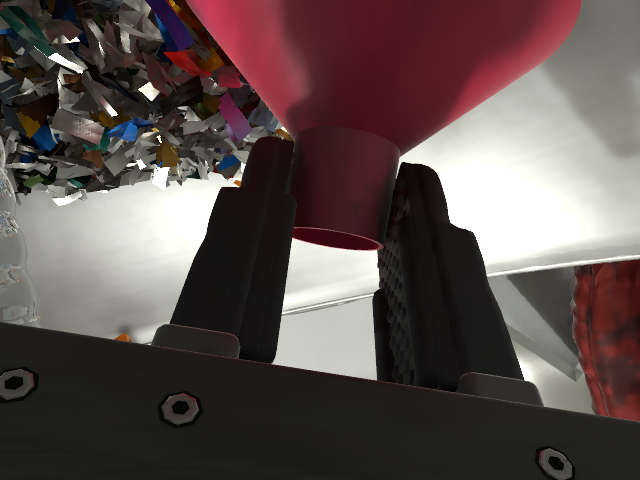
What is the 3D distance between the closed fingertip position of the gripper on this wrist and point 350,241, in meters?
0.01

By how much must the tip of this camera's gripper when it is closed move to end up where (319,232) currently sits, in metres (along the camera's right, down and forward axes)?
(-0.005, 0.010, 0.006)

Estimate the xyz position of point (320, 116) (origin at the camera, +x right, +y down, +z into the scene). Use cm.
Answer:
(0.0, -3.1, 13.7)

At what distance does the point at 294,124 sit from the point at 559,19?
0.07m

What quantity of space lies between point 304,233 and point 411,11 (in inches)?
2.57

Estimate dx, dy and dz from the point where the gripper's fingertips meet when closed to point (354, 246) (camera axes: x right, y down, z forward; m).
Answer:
(0.005, 0.014, 0.004)

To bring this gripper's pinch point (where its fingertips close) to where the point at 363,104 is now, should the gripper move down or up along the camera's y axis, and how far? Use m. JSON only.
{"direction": "up", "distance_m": 0.020}

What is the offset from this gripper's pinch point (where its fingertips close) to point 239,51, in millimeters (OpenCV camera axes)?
(-26, -37, -7)

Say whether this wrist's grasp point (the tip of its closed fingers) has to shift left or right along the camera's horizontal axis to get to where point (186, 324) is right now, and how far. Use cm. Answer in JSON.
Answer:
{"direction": "left", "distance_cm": 2.5}

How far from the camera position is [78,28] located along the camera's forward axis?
0.17 m

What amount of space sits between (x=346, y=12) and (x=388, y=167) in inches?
1.54

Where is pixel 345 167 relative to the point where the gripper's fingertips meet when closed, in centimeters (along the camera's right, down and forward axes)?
(0.1, -0.5, -1.8)

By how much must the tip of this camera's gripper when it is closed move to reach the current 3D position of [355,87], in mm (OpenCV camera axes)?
(3, -24, -23)

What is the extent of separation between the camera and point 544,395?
0.49 meters

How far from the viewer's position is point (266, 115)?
0.730 feet

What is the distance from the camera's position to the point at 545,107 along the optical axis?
0.22 m

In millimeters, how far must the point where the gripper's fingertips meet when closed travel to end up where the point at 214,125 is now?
70

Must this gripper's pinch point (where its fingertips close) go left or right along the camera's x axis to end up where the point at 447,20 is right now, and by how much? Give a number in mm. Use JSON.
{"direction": "right", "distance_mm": 23}

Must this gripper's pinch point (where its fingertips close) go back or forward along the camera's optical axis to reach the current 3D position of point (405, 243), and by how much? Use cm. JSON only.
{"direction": "back", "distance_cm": 3.7}

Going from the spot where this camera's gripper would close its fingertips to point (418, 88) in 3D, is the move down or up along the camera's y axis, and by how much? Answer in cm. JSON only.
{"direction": "up", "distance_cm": 2.4}
